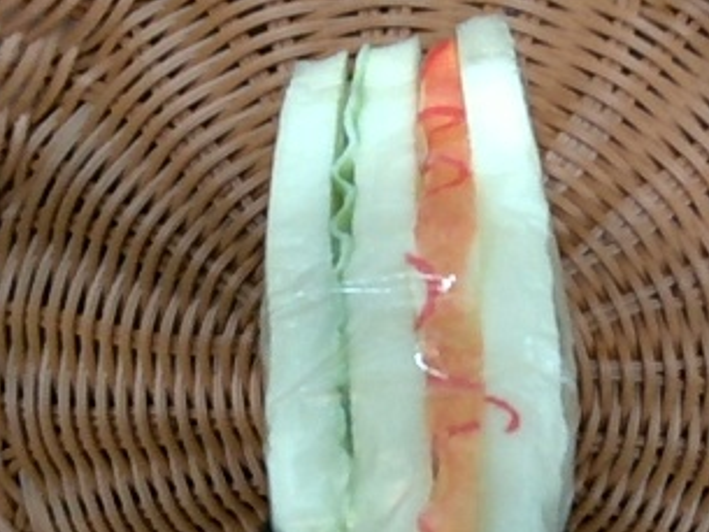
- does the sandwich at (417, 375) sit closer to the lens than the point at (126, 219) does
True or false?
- true
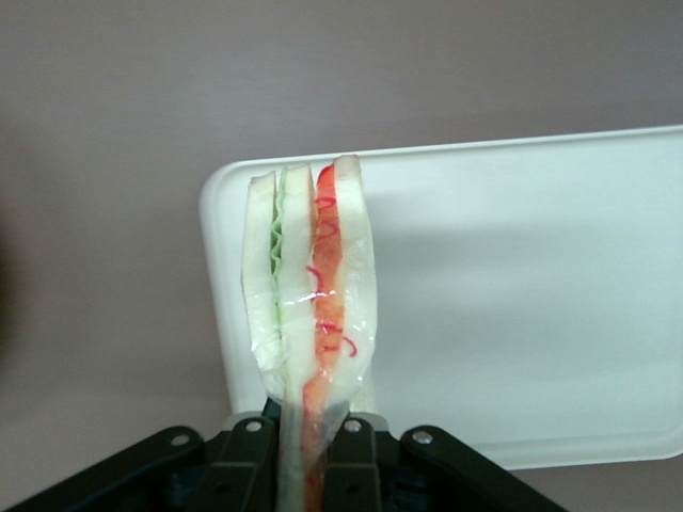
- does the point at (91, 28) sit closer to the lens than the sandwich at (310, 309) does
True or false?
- false
